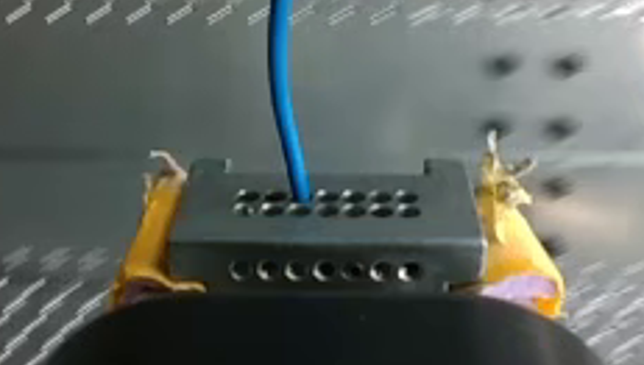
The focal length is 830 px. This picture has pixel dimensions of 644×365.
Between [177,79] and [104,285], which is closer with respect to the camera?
[177,79]

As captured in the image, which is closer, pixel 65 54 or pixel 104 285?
pixel 65 54

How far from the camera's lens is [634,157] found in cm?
41.0

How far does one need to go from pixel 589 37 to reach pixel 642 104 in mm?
42

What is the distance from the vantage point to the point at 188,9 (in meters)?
0.405

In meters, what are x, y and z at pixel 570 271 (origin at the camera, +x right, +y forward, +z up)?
(0.126, 0.426, -0.045)

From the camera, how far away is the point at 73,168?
1.405ft

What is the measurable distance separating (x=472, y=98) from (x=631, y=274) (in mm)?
122

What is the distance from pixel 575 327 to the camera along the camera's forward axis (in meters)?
0.433

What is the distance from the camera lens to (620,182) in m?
0.413

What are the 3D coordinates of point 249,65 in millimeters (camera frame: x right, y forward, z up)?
(-36, 410, 58)

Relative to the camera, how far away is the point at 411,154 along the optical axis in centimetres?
41.6

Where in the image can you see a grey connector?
(322,249)

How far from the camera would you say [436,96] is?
408 mm

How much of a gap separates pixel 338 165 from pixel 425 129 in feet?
0.154

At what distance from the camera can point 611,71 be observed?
40.0cm
